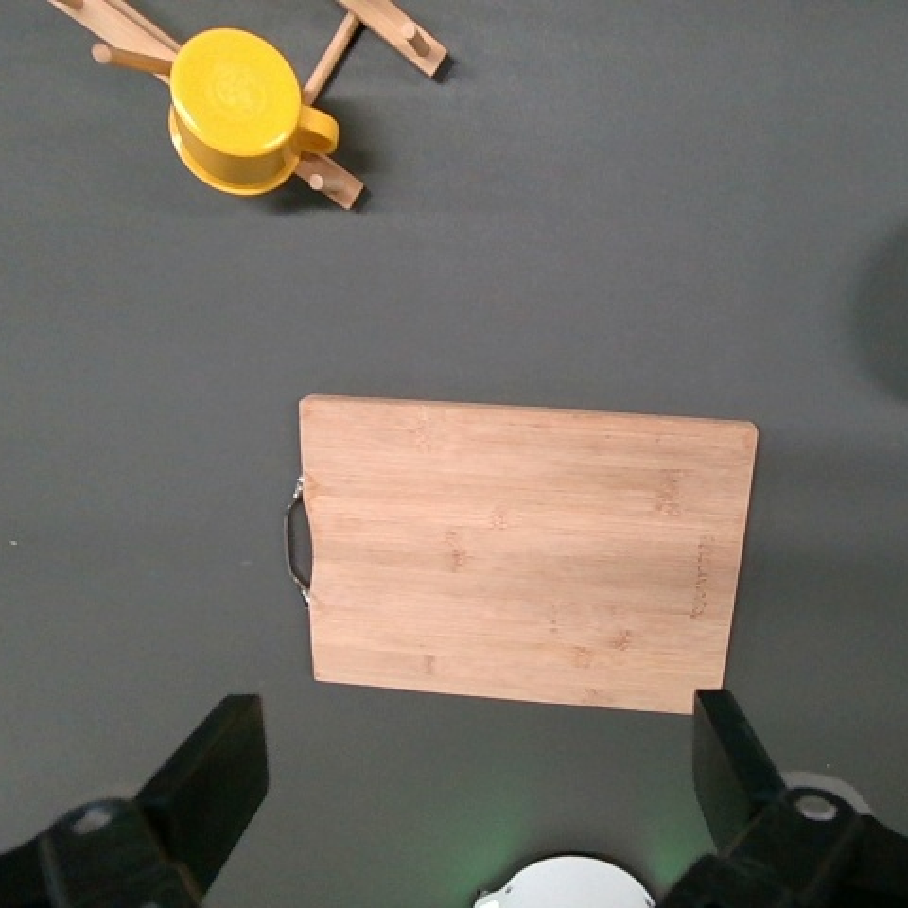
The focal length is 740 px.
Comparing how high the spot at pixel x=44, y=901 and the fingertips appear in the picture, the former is lower.
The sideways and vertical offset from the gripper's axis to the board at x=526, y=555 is 0.9 cm right and 4.2 cm down.
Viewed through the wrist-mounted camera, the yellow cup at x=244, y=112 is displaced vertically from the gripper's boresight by 23.1 cm up.
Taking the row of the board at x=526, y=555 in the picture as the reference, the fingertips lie below it.
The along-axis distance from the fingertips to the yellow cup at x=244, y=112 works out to 25.2 cm.
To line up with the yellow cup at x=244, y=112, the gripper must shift left.
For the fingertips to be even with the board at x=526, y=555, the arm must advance 38.9 cm.
